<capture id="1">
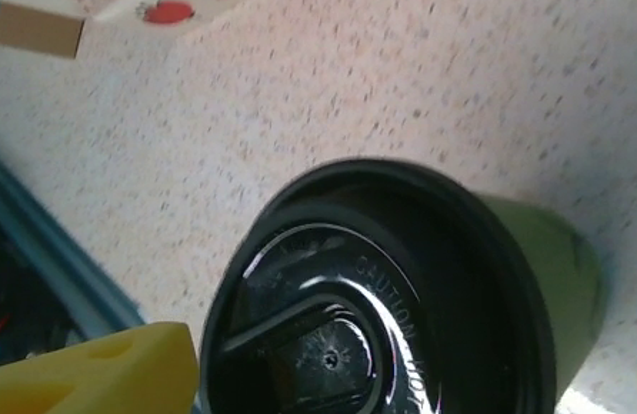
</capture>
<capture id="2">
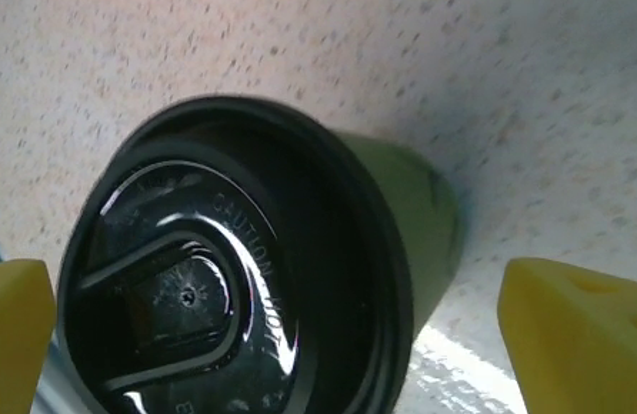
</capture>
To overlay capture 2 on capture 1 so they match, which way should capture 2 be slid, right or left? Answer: right
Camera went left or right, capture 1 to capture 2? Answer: right
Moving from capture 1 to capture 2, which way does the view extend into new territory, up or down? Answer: down
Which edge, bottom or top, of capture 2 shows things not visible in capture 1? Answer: bottom
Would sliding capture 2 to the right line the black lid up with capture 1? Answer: yes
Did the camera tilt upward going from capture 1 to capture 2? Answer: no
